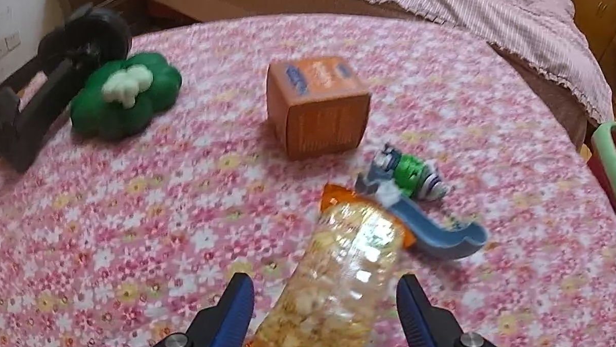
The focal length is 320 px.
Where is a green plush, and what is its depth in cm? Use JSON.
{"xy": [126, 102], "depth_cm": 16.7}
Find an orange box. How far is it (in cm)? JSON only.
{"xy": [318, 107], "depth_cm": 15.8}
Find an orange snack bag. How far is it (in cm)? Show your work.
Pixel: (333, 296)
Endpoints: (285, 283), (373, 327)
Span in the image = √((373 - 285)² + (327 - 283)²) = 98 px
Actual span ≈ 4.0 cm
Distance from the camera = focal length × actual span / span in the image = 320 × 4.0 / 98 = 13.1 cm
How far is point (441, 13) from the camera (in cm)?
62.0
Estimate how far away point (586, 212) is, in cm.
18.9
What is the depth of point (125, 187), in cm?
16.3
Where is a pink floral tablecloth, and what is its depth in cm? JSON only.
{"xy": [129, 219], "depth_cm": 15.1}
